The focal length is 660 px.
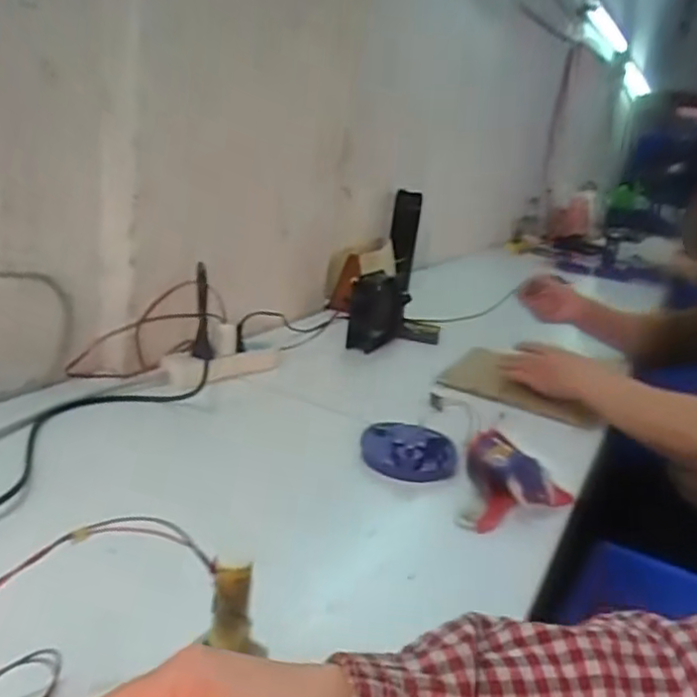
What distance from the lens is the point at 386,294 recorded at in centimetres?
104.9

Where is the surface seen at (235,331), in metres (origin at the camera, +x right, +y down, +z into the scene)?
(-0.149, -0.023, 0.864)

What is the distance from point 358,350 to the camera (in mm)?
1039

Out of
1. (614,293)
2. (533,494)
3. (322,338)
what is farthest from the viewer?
(614,293)

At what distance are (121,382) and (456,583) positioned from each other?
451 millimetres

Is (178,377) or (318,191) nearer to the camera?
(178,377)

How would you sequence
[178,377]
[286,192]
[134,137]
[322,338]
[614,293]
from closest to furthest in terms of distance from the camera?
[134,137] < [178,377] < [322,338] < [286,192] < [614,293]

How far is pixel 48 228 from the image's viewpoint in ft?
2.425

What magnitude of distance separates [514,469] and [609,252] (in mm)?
1576

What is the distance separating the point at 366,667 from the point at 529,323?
3.116ft

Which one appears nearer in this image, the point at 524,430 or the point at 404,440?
the point at 404,440

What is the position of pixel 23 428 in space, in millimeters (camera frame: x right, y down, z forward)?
(-340, 83, 688)

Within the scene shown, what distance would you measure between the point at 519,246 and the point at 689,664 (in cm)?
182.7

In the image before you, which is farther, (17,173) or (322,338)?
(322,338)

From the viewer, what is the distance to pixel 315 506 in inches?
25.38

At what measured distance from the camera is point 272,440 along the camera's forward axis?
0.706 meters

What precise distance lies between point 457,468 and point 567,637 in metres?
0.382

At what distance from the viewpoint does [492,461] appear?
64.9 centimetres

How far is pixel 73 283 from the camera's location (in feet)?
2.590

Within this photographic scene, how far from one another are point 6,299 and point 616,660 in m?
0.663

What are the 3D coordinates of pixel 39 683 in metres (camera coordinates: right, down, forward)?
(-0.182, 0.197, 0.386)

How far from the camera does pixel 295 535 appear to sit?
0.631 m

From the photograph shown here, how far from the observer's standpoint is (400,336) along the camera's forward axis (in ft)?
3.666
